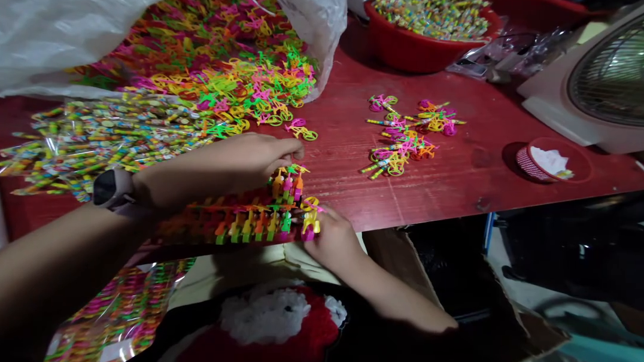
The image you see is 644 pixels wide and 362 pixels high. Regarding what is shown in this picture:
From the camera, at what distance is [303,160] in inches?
14.89

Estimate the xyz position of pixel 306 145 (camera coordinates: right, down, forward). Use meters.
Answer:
(-0.032, -0.100, 0.389)

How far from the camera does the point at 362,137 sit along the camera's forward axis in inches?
16.02

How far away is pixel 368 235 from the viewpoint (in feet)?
2.884

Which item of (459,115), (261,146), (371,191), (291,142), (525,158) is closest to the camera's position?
(261,146)

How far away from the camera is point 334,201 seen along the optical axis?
0.354 metres

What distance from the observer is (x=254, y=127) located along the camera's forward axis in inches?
15.64

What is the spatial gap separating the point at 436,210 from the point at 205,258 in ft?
1.553

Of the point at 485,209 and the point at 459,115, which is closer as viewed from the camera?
the point at 485,209

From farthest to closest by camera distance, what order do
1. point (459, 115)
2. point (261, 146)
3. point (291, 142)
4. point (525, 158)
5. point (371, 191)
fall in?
point (459, 115)
point (525, 158)
point (371, 191)
point (291, 142)
point (261, 146)

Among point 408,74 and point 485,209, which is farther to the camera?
point 408,74

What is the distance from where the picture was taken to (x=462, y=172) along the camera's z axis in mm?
401

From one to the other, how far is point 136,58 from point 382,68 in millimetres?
589

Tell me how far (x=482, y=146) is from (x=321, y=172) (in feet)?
1.323

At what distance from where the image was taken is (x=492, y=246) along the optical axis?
1.031 meters

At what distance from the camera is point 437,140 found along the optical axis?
1.386 feet

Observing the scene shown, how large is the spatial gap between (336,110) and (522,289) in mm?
1437

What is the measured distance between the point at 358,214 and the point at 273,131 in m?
0.282

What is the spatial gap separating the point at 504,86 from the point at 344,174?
0.623 meters

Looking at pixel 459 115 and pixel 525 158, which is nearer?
pixel 525 158

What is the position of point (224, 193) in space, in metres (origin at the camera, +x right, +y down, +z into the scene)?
(-0.095, 0.015, 0.190)

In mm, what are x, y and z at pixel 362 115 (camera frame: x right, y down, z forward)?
(96, -208, 427)

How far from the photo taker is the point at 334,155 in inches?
15.18
